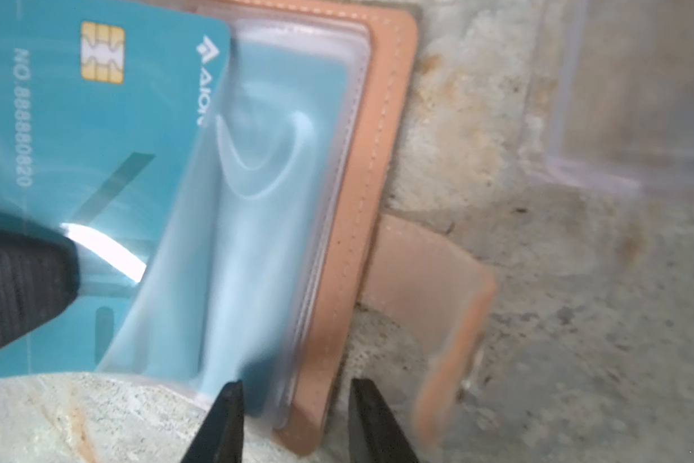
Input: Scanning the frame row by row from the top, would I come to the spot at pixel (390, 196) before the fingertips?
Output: Yes.
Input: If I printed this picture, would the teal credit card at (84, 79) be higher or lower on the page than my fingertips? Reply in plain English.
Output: The teal credit card at (84, 79) is higher in the picture.
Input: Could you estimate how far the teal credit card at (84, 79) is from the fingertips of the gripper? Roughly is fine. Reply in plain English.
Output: My estimate: 87 millimetres.
